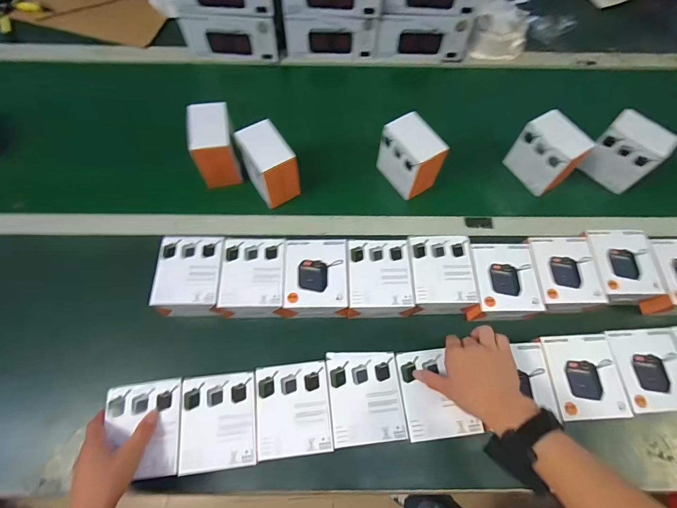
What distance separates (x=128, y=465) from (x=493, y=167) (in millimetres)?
867

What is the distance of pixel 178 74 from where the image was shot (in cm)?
90.4

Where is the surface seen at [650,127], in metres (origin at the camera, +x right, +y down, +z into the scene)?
(0.516, -0.210, 0.624)

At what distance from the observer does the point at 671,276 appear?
0.578 metres

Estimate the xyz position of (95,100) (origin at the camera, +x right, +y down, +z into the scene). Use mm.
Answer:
(-513, -325, 798)

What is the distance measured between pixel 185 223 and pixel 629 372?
73.2 centimetres

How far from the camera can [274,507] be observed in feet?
3.421

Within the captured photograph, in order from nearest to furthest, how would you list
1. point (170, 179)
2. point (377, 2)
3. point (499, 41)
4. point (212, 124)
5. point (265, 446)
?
point (265, 446)
point (212, 124)
point (377, 2)
point (499, 41)
point (170, 179)

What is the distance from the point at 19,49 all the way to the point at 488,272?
1082mm

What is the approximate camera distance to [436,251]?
59.6cm

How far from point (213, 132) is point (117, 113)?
0.364m

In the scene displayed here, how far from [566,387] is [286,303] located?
402 millimetres

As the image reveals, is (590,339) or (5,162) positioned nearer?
(590,339)

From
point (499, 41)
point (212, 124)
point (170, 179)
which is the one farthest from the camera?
point (170, 179)

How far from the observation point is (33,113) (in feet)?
2.376

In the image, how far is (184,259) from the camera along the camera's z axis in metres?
0.579

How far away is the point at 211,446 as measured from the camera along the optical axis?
47.9cm

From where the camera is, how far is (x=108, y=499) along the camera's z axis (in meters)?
0.411

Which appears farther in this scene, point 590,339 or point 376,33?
point 376,33

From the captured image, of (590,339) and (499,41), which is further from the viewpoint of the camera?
(499,41)

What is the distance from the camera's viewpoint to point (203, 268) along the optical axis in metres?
0.576

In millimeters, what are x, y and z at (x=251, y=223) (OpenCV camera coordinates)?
(-153, -53, 662)

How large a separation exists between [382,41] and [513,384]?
715 mm
